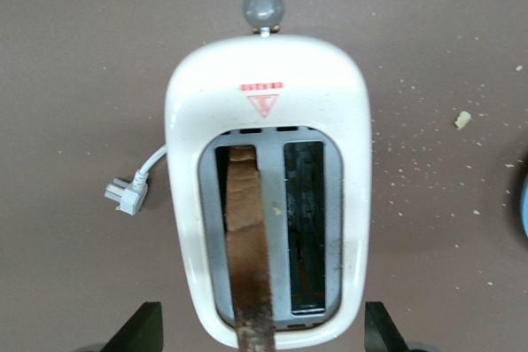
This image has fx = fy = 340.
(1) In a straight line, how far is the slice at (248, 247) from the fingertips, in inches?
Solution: about 1.3 in
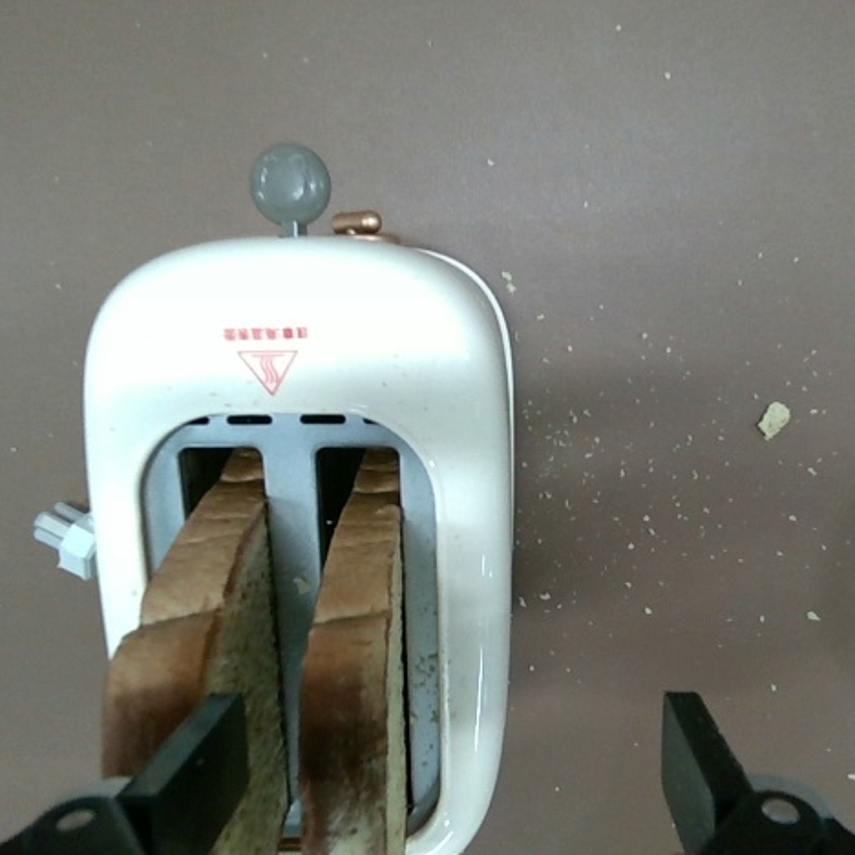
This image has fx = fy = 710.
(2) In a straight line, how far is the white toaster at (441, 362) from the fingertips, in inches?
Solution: about 3.7 in
